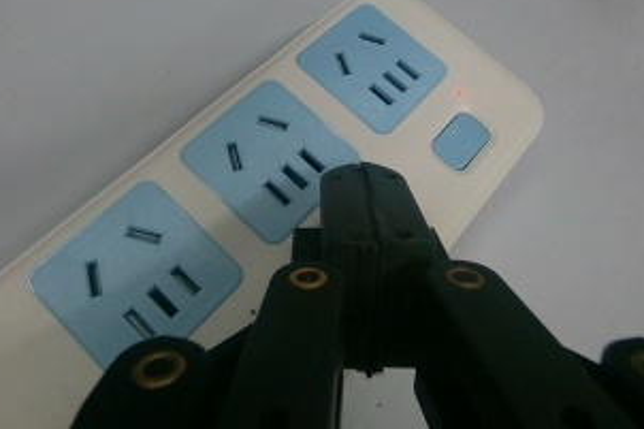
Query: From the camera's view, would pushing the cream-white power strip on its left side make it slide toward the small blue square button at <461, 141>?
Result: Yes.
Query: If a box is put right beside the small blue square button at <461, 141> on its right-hand side in the picture, is it horizontally closer to the cream-white power strip than the small blue square button at <461, 141> is?
Result: No.
